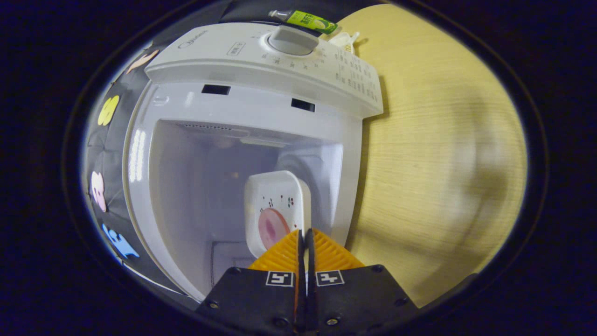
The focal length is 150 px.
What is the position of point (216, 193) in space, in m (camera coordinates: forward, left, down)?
(0.320, 0.204, 0.065)

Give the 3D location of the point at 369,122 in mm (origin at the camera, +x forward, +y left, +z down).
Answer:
(170, -91, -72)

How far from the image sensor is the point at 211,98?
3.61 inches

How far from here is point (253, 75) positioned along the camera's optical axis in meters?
0.086

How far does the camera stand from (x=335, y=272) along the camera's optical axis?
0.062 m

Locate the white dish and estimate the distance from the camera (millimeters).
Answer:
[277, 212], 184 millimeters

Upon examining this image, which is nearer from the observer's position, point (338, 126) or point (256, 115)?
point (256, 115)

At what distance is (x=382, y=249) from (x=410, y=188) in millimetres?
88

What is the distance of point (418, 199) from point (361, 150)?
0.343 feet

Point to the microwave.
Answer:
(243, 140)

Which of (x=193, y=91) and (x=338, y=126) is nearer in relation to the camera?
(x=193, y=91)

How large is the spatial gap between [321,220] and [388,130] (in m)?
0.149

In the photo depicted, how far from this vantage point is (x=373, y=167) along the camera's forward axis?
16.5 cm

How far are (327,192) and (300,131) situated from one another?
90 millimetres

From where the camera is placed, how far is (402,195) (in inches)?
4.94

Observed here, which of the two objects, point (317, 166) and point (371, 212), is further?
point (317, 166)

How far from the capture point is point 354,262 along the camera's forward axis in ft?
0.258

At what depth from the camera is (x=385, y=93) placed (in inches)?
5.51

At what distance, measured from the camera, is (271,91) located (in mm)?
113
